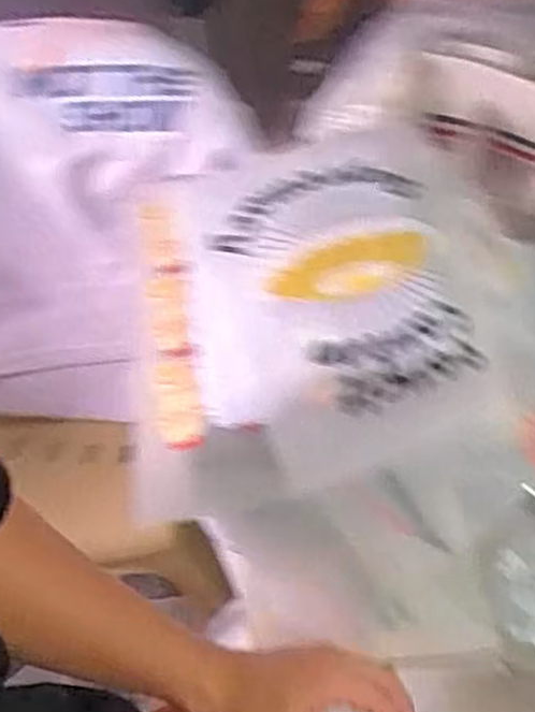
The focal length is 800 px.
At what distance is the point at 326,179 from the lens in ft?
2.285

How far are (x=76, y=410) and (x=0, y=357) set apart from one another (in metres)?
0.130

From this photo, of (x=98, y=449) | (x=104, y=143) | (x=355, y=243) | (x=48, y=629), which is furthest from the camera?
(x=98, y=449)

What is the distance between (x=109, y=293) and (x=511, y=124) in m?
0.559

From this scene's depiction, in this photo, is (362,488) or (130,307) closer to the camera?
(362,488)

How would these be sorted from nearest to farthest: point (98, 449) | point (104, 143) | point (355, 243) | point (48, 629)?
point (48, 629), point (355, 243), point (104, 143), point (98, 449)

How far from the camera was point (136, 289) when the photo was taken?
1085 millimetres

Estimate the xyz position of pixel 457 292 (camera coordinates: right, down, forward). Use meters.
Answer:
(0.143, -0.047, 0.598)

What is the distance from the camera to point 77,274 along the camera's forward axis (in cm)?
110.3

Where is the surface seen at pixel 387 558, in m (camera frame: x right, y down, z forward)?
(0.085, 0.143, 0.552)

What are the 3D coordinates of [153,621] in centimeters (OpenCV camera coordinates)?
(-7.0, 16.3, 48.7)

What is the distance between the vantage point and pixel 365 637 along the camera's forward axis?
59.1 cm

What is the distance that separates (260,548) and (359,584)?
0.077m

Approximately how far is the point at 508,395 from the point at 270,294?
19.9 cm

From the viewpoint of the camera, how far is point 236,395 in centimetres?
59.6

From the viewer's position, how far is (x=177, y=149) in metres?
0.963

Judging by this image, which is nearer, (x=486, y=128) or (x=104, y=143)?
(x=486, y=128)

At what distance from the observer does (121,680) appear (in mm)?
483

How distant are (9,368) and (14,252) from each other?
0.571 ft

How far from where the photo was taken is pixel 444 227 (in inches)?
25.87

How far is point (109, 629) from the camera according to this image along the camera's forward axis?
18.90 inches

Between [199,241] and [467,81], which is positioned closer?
[199,241]

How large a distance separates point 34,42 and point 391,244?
1.966 ft
